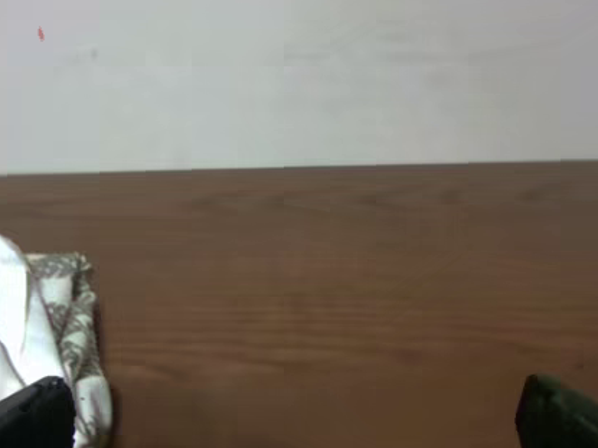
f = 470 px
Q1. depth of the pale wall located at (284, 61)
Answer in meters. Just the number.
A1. 0.56

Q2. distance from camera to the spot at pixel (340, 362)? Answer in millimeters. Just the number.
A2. 328

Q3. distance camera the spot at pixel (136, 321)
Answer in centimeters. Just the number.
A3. 36

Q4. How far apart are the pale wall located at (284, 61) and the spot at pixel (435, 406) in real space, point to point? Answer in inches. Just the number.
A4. 17

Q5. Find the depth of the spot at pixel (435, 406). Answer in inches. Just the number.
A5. 12

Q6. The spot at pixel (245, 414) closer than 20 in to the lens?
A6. Yes.

